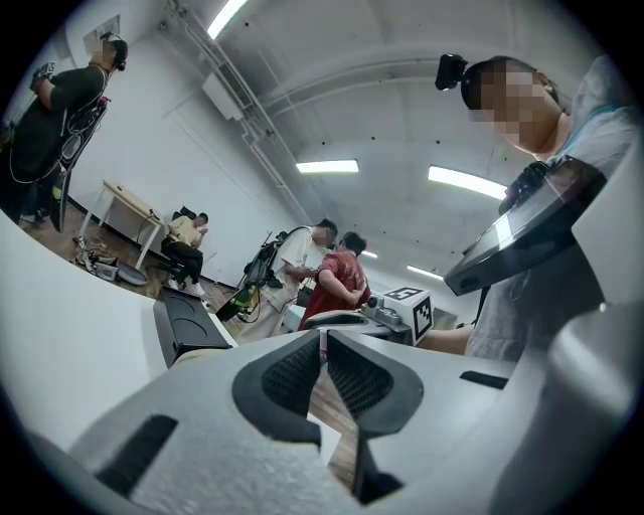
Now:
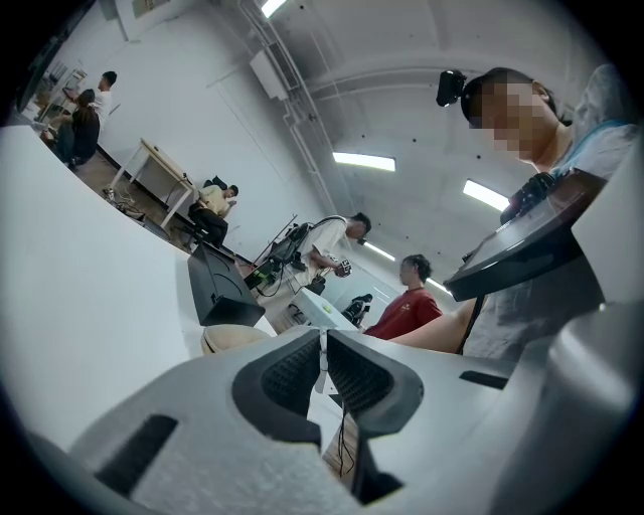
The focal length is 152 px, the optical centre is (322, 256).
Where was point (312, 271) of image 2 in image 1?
[290, 285]
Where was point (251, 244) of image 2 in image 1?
[230, 269]
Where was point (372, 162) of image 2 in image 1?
[336, 166]
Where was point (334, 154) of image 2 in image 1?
[298, 165]
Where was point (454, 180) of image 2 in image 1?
[418, 169]
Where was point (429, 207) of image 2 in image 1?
[399, 200]
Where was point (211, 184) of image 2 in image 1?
[180, 216]
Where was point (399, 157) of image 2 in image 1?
[361, 157]
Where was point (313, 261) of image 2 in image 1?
[289, 275]
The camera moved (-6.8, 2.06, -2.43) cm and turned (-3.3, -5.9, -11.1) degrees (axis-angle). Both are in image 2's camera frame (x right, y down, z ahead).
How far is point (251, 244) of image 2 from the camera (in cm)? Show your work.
Match in image 1: (230, 269)
Lens distortion: too large to triangulate
Depth by eye ≈ 357.5 cm
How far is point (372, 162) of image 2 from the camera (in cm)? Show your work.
Match in image 1: (336, 166)
Lens distortion: too large to triangulate
Depth by eye ≈ 200.6 cm
